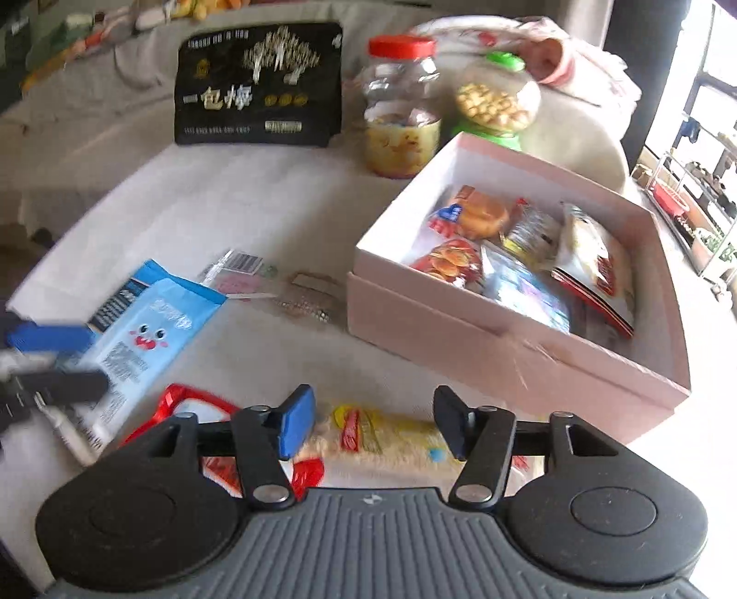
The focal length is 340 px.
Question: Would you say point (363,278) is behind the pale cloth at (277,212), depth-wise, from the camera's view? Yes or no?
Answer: No.

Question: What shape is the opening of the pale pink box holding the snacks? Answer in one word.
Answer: Rectangular

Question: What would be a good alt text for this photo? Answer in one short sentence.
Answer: A black gripper reaches over a table with packaged snacks, jars and an open box.

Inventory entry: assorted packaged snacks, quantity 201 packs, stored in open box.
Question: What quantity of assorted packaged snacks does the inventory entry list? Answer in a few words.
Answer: 201 packs

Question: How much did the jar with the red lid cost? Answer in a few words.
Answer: Can't tell from the photo

